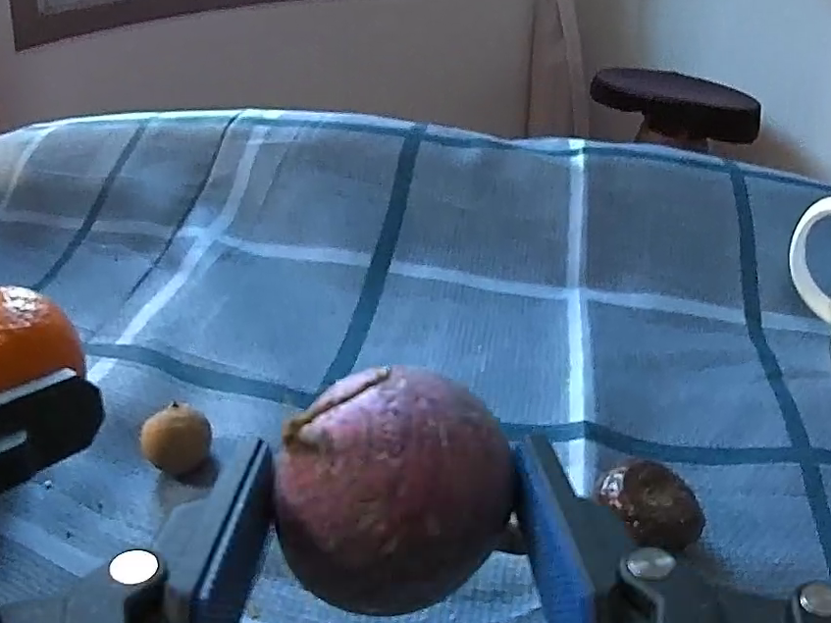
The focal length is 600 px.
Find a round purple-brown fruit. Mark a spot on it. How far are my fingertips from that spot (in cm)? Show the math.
Where the fingertips would meet: at (392, 462), depth ≈ 12.9 cm
Round purple-brown fruit: at (392, 473), depth ≈ 9.5 cm
Ahead = object depth - fingertip depth = 9.5 - 12.9 = -3.4 cm
Right of the fingertips ≈ 0.0 cm
Down from the fingertips ≈ -0.8 cm
Straight-line distance = √(ahead² + right² + down²) = √((-3.4)² + 0.0² + (-0.8)²) = 3.5 cm
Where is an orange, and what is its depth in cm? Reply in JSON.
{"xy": [5, 336], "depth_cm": 11.3}
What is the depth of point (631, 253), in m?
0.31
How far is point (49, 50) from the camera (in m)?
1.01
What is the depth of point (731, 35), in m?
1.90
